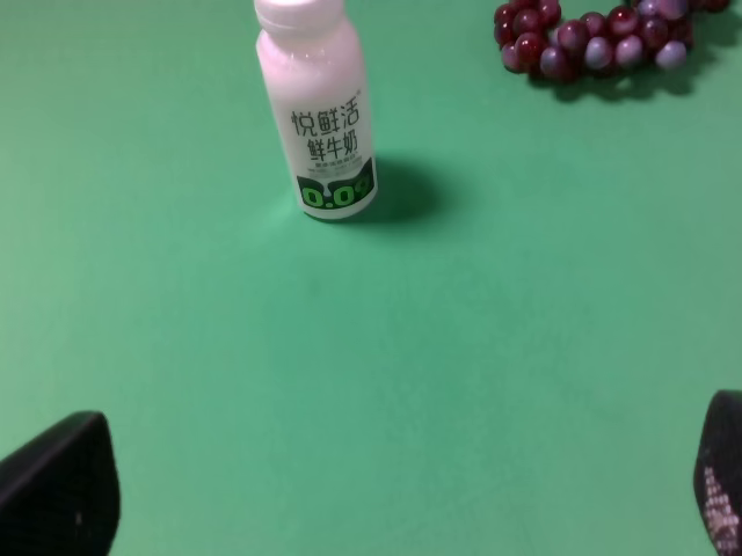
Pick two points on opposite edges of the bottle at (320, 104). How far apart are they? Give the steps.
Physical size ≈ 4.7 cm
Endpoints: (274, 115), (367, 94)
Size in pixels = sqrt((367 - 274)^2 + (115 - 94)^2) = 95 px
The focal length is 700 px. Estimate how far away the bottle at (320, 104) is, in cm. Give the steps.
Depth = focal length * physical size / size in pixels = 700 * 4.7 / 95 = 34.6 cm
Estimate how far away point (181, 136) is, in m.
0.450
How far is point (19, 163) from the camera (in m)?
0.444
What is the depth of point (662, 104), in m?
0.438
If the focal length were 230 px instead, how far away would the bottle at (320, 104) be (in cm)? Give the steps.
Depth = focal length * physical size / size in pixels = 230 * 4.7 / 95 = 11.4 cm
